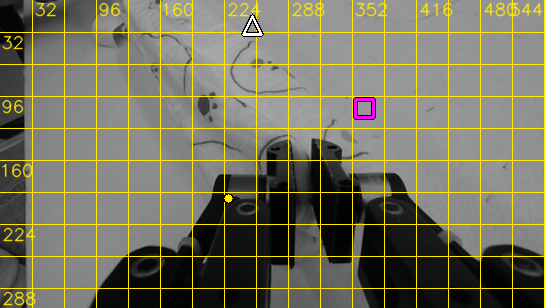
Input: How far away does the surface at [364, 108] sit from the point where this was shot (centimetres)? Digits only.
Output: 15.7
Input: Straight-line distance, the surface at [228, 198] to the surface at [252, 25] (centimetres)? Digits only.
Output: 18.4
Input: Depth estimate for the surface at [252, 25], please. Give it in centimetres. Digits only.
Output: 22.3
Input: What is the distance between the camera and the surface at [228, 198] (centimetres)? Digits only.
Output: 8.1
